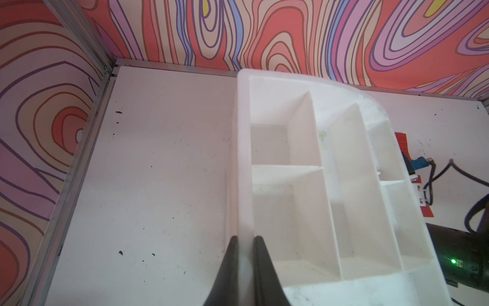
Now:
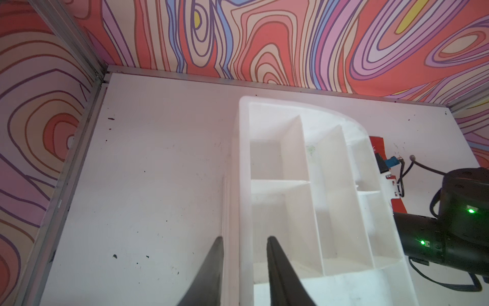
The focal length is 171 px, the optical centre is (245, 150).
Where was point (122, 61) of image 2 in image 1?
[130, 54]
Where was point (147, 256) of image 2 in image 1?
[153, 254]
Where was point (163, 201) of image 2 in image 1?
[170, 197]
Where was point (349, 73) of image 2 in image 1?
[368, 63]
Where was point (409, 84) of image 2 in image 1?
[436, 75]
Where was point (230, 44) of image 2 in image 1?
[240, 33]
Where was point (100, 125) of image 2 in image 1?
[107, 119]
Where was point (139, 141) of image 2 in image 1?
[146, 136]
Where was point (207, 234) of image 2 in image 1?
[215, 233]
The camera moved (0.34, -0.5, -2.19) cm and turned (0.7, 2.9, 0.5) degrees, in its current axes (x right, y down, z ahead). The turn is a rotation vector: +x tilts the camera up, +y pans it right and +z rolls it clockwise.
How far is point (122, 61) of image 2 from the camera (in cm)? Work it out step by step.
Match in image 1: (130, 54)
Lens distortion: small, but non-square pixels can throw off triangulation
Depth: about 46.0 cm
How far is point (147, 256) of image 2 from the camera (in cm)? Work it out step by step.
Match in image 1: (153, 254)
Lens distortion: small, but non-square pixels can throw off triangulation
Depth: about 31.5 cm
